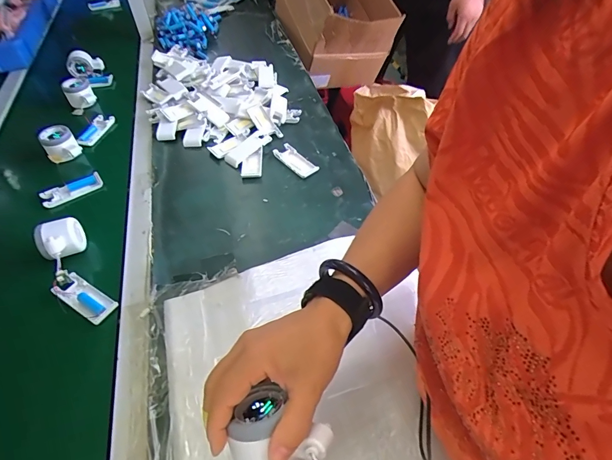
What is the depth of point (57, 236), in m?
0.559
